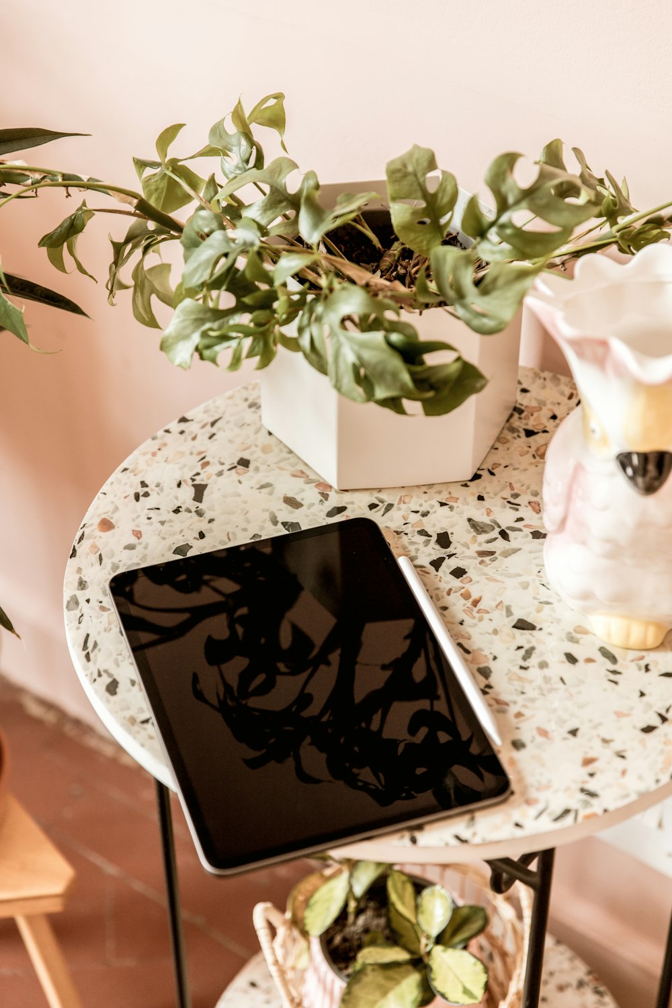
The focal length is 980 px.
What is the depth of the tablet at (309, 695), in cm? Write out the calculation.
Opposite edges: (259, 540), (360, 839)
Actual size ≈ 19.4 cm
Size in the image = √((360 - 259)² + (839 - 540)²) = 316 px
Depth = focal length · actual size / size in the image = 980 · 19.4 / 316 = 60.2 cm
